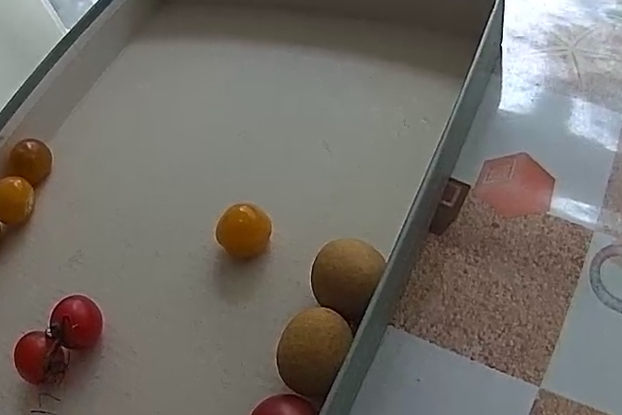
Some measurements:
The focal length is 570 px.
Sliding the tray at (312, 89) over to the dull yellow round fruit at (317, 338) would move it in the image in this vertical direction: down.
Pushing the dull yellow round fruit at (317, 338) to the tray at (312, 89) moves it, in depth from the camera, farther
